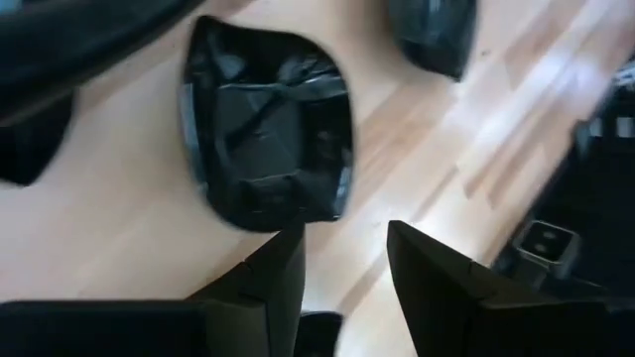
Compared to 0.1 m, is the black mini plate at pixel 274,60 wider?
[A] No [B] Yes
A

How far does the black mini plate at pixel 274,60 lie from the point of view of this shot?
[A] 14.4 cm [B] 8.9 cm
A

